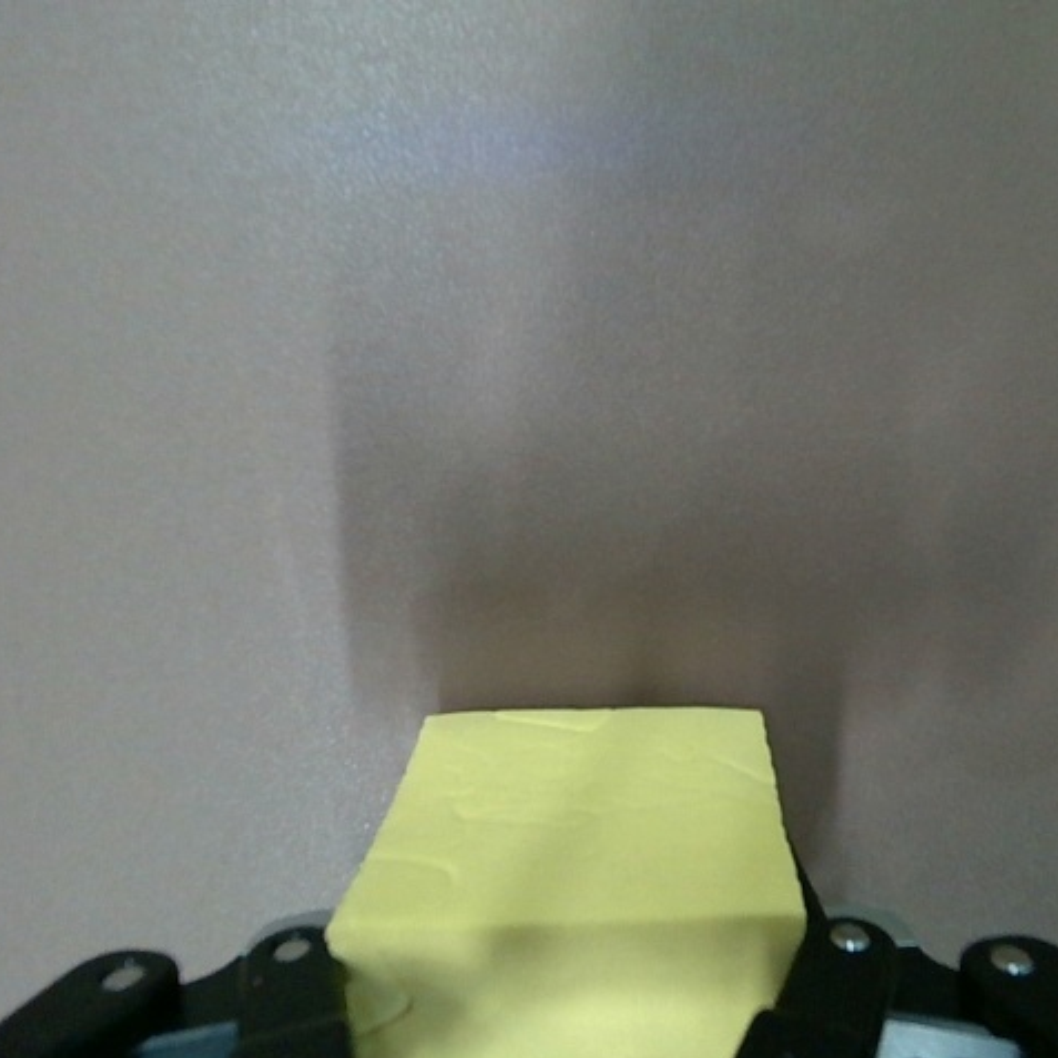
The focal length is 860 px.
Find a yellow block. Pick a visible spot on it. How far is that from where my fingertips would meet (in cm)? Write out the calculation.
Where the fingertips would meet: pixel (595, 850), depth: about 16.4 cm
Yellow block: pixel (574, 894), depth: about 11.1 cm
Forward = object depth - fingertip depth = 11.1 - 16.4 = -5.3 cm
Right of the fingertips: about 0.1 cm
Down from the fingertips: about -1.3 cm
Straight-line distance = sqrt(forward^2 + right^2 + down^2) = sqrt((-5.3)^2 + 0.1^2 + (-1.3)^2) = 5.5 cm
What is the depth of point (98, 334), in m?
0.149
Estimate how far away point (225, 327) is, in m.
0.150
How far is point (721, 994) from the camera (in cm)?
10.8
